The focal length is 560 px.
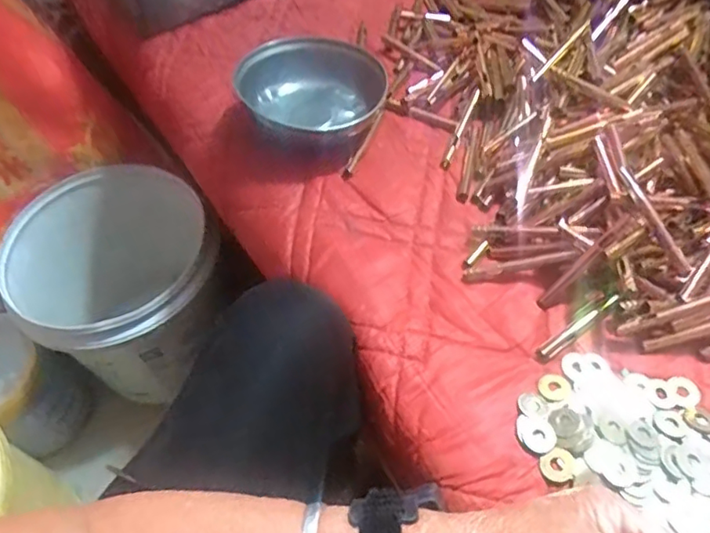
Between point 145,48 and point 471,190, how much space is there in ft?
1.345

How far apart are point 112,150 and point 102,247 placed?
7.42 inches

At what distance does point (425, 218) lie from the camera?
0.486 metres

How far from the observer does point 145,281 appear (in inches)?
42.50

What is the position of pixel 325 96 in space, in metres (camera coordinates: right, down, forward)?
(-0.030, -0.171, 0.559)

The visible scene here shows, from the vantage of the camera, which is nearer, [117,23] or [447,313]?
[447,313]

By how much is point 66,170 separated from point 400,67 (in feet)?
1.723

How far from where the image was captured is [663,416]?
0.377 meters

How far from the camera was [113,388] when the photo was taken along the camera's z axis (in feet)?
2.770

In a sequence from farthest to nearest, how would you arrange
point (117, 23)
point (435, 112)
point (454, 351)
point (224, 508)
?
point (117, 23) > point (435, 112) > point (454, 351) > point (224, 508)

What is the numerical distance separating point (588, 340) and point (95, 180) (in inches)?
27.48

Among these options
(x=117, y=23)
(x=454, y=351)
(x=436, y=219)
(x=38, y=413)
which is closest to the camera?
(x=454, y=351)

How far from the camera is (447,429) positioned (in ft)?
1.237

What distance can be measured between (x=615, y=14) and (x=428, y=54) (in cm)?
19.4

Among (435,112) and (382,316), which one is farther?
(435,112)

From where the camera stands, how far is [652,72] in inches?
20.13

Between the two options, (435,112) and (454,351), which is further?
(435,112)

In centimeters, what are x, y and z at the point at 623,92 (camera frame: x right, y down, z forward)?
(24.1, -15.6, 49.8)

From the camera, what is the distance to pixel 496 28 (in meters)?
0.610

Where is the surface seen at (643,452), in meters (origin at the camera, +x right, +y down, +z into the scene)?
(0.187, 0.121, 0.360)

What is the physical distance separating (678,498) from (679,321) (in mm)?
121

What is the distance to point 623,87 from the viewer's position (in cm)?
50.0

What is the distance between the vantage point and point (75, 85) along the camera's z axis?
0.849 metres
